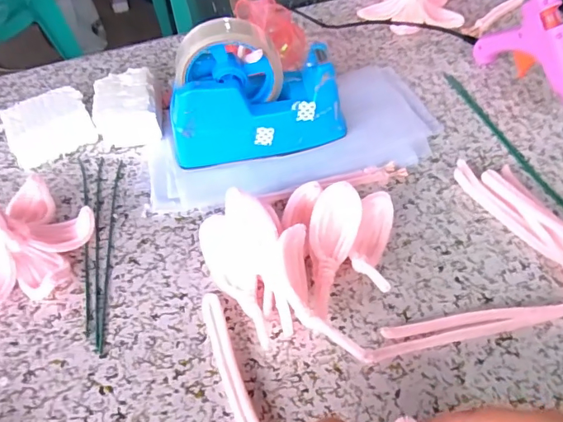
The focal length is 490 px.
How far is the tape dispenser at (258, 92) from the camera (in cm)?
44.2
